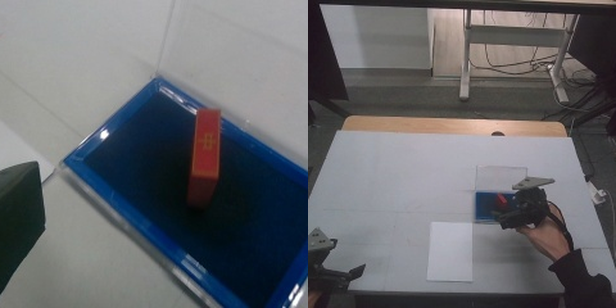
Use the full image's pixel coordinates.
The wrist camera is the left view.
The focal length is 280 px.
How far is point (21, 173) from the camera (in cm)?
7.9
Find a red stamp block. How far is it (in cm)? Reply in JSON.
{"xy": [204, 157], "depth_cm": 10.9}
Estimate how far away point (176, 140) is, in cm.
16.2
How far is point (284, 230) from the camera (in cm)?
13.6
